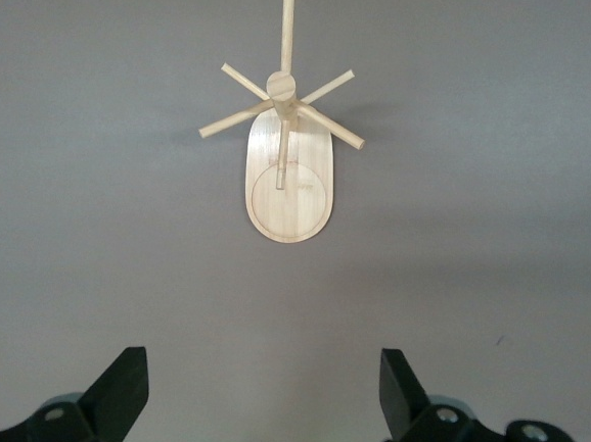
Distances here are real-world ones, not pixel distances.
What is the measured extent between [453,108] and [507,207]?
0.592 feet

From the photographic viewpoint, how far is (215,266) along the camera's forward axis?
0.653 meters

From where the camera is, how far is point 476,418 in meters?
0.685

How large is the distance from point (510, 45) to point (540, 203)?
249mm

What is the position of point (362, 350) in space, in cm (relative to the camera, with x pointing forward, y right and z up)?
(67.1, 11.3, -22.0)

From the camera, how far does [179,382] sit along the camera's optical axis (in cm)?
68.4

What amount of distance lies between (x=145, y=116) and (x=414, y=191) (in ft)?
1.450

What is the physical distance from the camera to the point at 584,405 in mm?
678

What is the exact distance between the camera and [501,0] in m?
0.592

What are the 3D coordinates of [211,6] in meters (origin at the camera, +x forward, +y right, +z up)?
(0.598, -0.128, 0.326)

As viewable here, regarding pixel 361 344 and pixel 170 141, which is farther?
pixel 361 344

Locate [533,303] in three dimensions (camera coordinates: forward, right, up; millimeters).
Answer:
(654, 391, -137)

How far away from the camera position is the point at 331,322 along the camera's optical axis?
66.4 cm

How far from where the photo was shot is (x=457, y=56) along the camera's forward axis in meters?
0.604

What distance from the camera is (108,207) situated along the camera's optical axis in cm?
64.1

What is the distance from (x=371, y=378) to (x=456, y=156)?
0.394 meters

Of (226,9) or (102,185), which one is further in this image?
(102,185)

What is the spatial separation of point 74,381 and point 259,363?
1.086 ft

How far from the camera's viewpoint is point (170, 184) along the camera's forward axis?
0.635 meters

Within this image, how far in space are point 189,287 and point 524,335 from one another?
1.851 feet

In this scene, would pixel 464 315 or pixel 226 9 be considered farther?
pixel 464 315
